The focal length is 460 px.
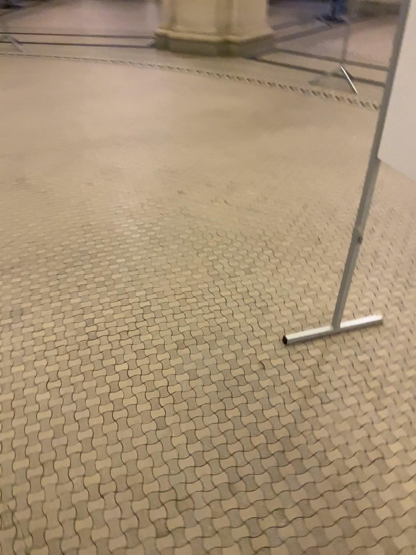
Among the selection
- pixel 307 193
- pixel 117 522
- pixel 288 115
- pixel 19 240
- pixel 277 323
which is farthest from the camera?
pixel 288 115

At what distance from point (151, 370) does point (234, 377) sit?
30 cm

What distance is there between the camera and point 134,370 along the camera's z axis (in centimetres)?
167

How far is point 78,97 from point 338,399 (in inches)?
150

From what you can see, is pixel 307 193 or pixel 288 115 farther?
pixel 288 115

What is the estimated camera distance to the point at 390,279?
209 centimetres

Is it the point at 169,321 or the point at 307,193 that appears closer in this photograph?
the point at 169,321

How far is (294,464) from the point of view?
138 cm

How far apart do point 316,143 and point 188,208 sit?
1.33m

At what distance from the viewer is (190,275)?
212 centimetres

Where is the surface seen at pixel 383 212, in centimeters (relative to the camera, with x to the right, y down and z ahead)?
(99, -33, 259)

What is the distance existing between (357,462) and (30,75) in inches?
198

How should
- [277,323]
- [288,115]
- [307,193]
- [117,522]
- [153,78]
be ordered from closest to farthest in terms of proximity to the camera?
[117,522] < [277,323] < [307,193] < [288,115] < [153,78]

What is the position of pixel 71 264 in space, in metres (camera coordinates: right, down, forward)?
(-0.65, -0.03, 2.19)

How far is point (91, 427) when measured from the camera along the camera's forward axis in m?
1.48

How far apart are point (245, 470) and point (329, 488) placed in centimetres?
24

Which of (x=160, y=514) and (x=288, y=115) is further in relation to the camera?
(x=288, y=115)

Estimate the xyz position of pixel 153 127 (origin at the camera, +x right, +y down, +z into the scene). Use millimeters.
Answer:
(-423, -1140, 3650)

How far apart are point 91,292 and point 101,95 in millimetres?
2965

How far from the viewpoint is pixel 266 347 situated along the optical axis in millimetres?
1761

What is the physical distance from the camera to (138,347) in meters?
1.76

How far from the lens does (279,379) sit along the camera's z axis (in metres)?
1.63

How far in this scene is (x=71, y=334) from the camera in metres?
1.82
